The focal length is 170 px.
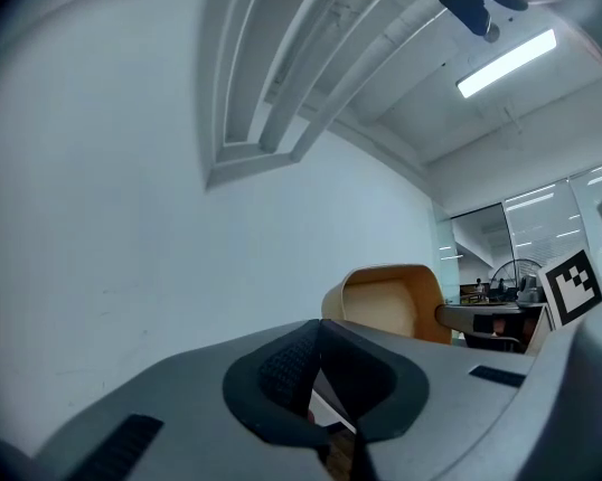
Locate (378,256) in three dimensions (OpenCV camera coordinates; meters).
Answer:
(0.699, 0.149, 1.418)

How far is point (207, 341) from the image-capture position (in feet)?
2.606

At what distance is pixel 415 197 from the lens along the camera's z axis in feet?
6.506

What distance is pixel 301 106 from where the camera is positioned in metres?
1.556

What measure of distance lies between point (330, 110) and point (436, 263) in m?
2.289

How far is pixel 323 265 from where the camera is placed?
1.174 m

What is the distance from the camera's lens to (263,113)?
1.244m

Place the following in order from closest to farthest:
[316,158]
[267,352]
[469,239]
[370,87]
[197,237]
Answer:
1. [267,352]
2. [197,237]
3. [316,158]
4. [370,87]
5. [469,239]

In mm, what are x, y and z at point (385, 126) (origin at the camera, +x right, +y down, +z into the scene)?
(1388, -1937, 2310)

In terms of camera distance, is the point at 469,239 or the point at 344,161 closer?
the point at 344,161

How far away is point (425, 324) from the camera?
182 mm

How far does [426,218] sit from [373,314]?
8.284 ft

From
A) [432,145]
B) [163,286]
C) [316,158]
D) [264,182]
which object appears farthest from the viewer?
[432,145]

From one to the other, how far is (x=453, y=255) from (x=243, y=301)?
10.488ft

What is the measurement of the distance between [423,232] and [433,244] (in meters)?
0.311

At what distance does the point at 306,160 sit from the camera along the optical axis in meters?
1.312

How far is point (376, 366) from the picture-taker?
2.28 inches

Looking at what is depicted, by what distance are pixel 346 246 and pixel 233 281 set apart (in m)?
0.846

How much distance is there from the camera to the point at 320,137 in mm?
1448

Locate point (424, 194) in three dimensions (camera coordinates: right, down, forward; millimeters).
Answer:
(1908, -731, 2170)

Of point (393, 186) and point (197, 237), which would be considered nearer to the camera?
point (197, 237)

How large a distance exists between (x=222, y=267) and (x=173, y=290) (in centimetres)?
28.4

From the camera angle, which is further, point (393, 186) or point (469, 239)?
point (469, 239)
